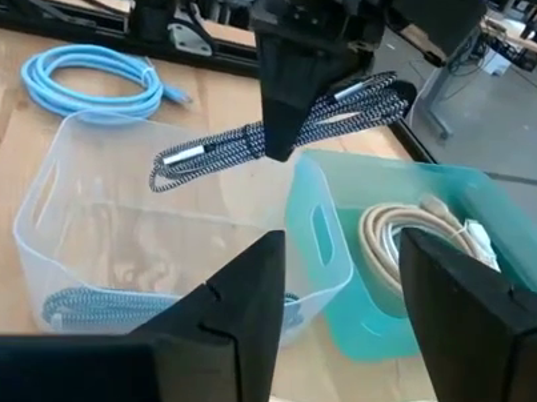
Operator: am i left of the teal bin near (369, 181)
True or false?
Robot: True
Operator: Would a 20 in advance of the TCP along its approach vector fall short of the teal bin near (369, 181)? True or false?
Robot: False
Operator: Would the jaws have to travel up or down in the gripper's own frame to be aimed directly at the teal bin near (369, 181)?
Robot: Down
